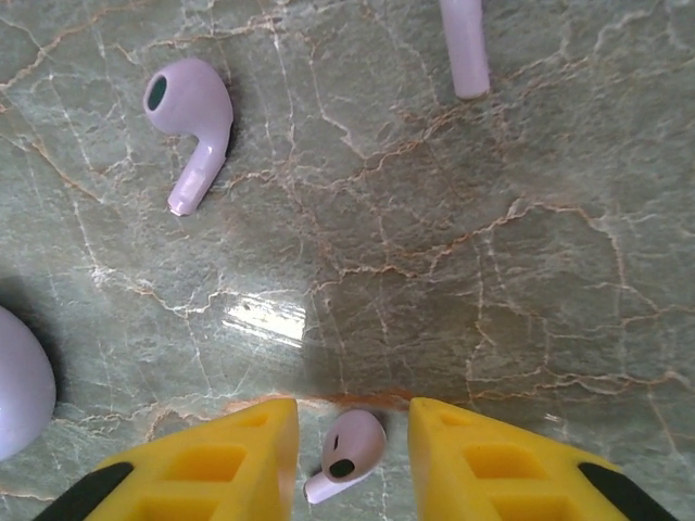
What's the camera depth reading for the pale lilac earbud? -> Approx. 3.5 in
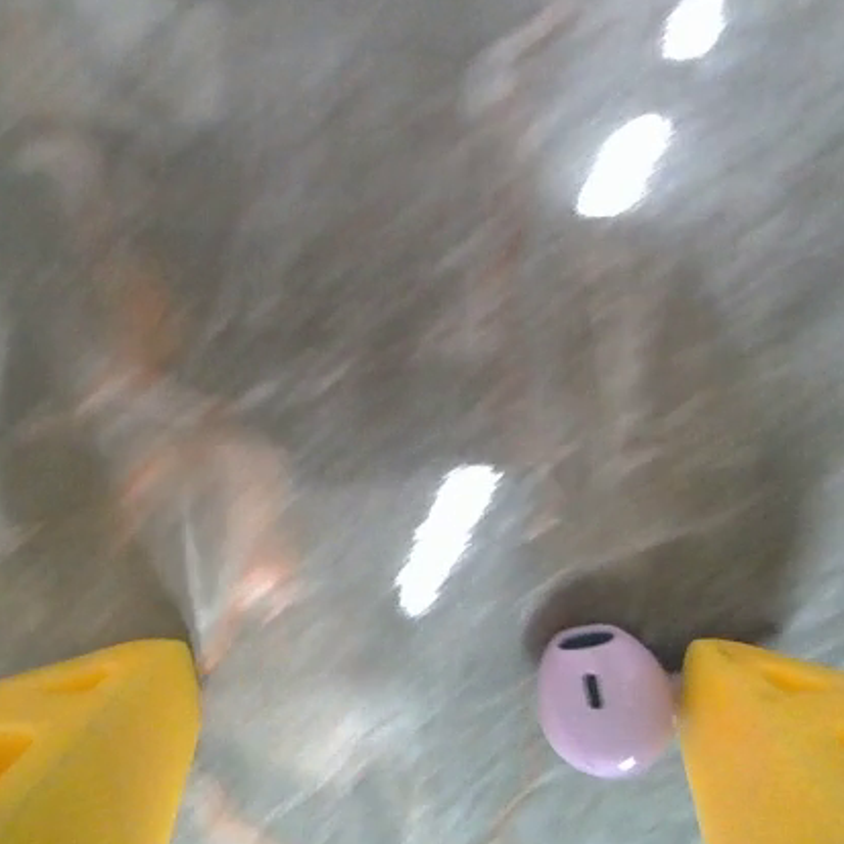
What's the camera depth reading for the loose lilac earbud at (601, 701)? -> Approx. 3.6 in
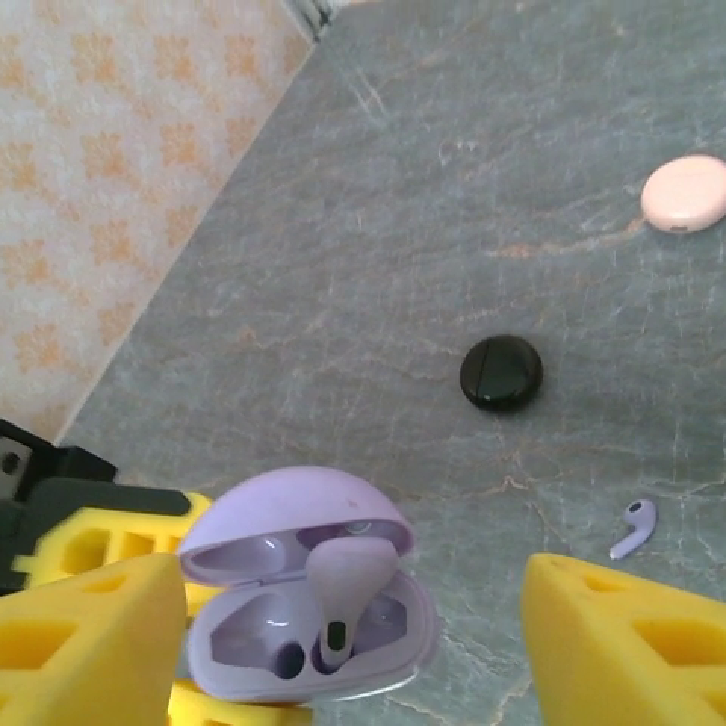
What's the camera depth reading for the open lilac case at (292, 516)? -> Approx. 4.3 in
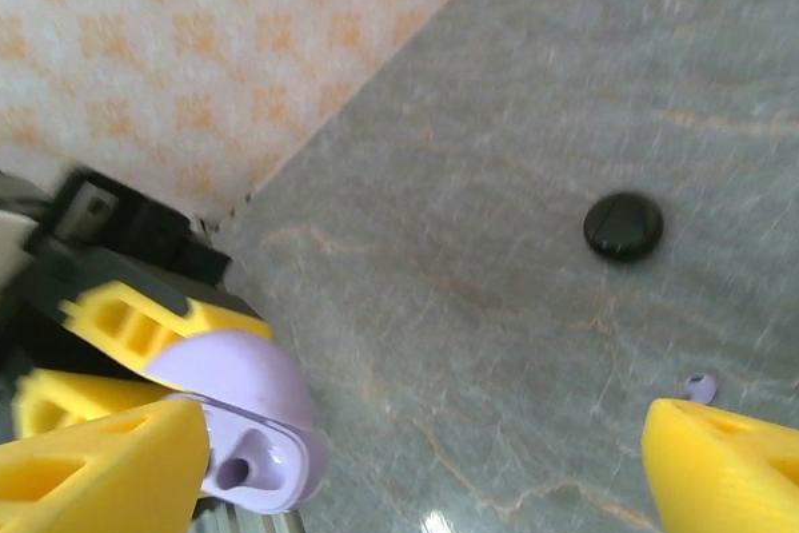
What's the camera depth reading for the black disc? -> Approx. 12.9 in
